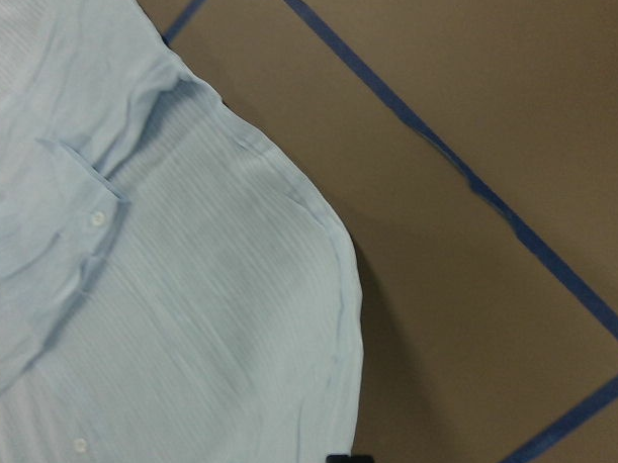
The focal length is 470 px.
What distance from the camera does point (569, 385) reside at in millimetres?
281

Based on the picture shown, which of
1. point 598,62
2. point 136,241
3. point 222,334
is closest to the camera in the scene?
point 598,62

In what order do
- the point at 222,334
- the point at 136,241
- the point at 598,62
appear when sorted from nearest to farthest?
the point at 598,62 → the point at 222,334 → the point at 136,241

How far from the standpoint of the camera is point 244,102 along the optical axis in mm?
359

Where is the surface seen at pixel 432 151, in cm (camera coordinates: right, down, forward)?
(8.3, -5.4, 31.3)

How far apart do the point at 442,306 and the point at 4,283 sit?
38.1 cm

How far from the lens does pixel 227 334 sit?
355 mm

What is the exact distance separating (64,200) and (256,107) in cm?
19.1

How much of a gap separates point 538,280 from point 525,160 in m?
0.076

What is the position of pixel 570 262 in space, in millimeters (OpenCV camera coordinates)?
(159, 19, 284)

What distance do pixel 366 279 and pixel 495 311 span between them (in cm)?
8.4

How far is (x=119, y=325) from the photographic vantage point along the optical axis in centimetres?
38.6

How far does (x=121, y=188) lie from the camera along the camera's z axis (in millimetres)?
390

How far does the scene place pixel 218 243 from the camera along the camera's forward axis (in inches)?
14.17

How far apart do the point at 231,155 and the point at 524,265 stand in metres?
0.220

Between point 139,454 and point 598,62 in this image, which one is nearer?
point 598,62

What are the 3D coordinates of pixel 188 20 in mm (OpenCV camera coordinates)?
(-97, -170, 377)

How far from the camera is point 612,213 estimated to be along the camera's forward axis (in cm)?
27.8

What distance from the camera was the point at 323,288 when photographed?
1.085 ft

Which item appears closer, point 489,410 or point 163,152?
point 489,410

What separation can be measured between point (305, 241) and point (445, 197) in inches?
3.97

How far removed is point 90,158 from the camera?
1.305 feet

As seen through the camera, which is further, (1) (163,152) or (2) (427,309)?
(1) (163,152)
